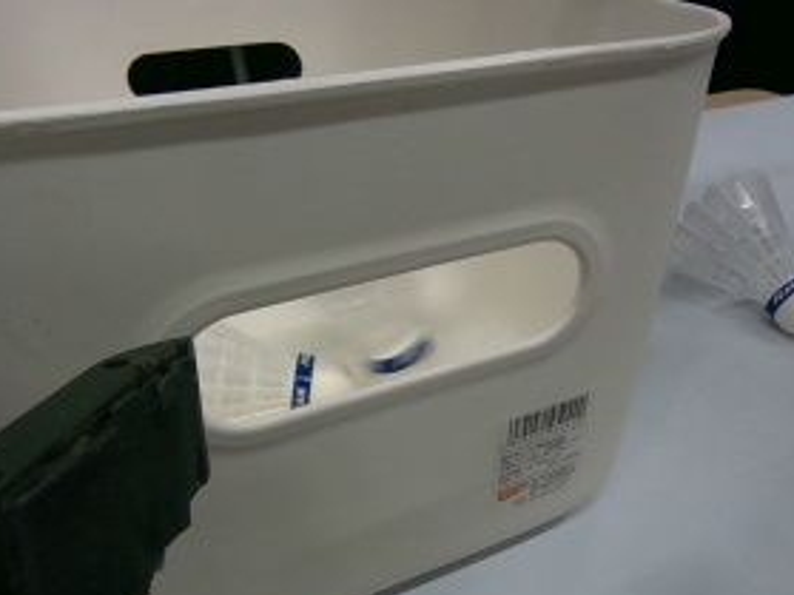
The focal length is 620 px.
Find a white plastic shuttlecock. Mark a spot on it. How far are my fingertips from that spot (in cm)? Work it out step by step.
Where the fingertips would meet: pixel (502, 383), depth ≈ 11.4 cm
White plastic shuttlecock: pixel (732, 249), depth ≈ 29.9 cm
Ahead = object depth - fingertip depth = 29.9 - 11.4 = 18.5 cm
Right of the fingertips ≈ 12.7 cm
Down from the fingertips ≈ -5.3 cm
Straight-line distance = sqrt(ahead^2 + right^2 + down^2) = sqrt(18.5^2 + 12.7^2 + (-5.3)^2) = 23.1 cm
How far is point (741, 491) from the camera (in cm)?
21.9
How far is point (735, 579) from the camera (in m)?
0.191
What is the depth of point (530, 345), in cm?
14.8
